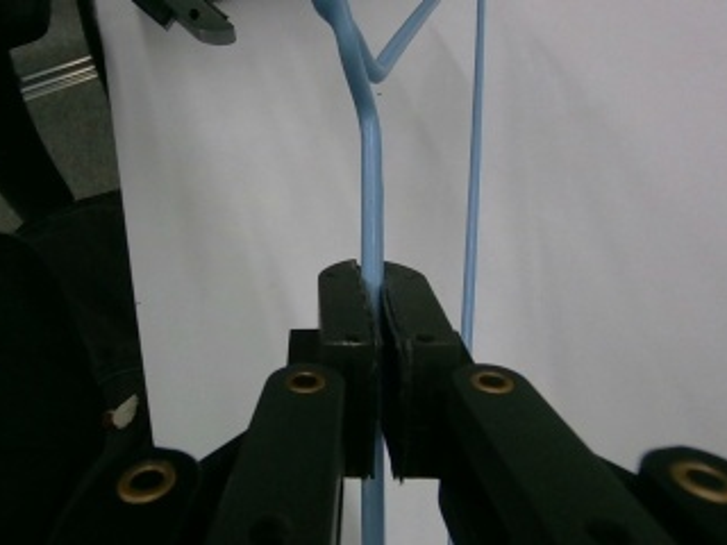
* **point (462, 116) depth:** 290 millimetres
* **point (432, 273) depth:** 249 millimetres
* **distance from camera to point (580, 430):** 214 millimetres
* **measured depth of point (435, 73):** 307 millimetres
